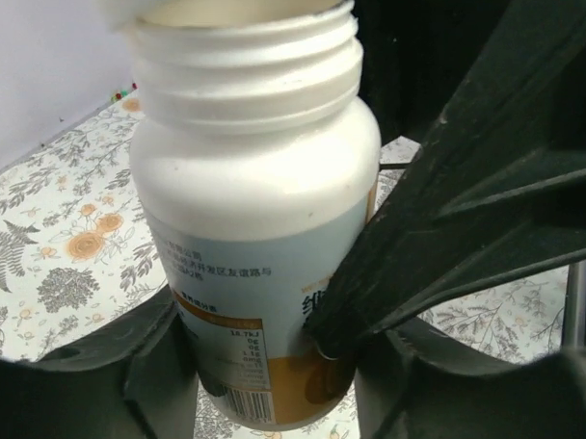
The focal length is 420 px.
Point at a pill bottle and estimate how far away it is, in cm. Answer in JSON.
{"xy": [255, 152], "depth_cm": 6.7}
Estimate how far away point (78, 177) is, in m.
0.557
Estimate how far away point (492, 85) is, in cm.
6.7
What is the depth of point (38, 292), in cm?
44.0
